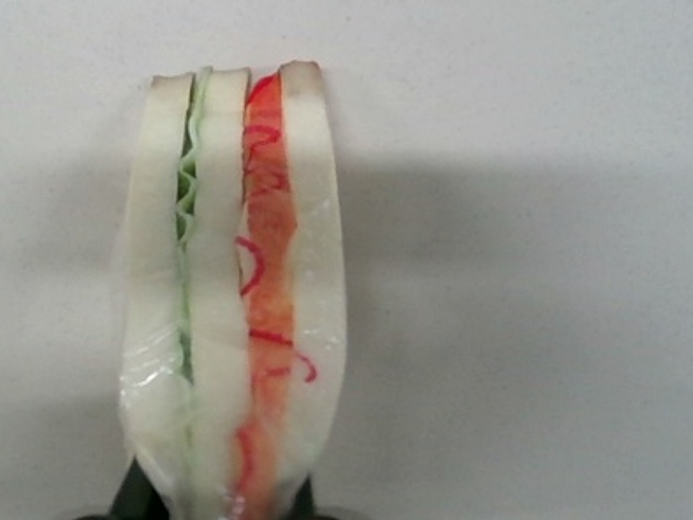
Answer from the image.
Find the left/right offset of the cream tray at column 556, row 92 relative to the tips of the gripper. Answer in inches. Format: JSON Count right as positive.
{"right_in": 3.6}
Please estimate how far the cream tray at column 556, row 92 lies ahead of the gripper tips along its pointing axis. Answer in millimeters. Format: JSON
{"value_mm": 47}
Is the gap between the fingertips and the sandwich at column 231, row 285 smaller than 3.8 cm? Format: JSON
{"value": false}
